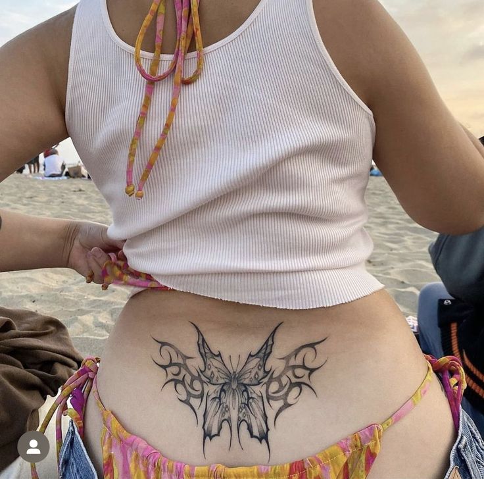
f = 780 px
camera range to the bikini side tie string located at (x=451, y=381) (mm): 922
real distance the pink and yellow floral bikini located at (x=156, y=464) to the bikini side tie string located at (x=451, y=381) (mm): 358
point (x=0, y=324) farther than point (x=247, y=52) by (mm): 392
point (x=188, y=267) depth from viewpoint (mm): 853
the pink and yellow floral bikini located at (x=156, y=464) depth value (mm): 839
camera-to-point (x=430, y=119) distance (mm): 851
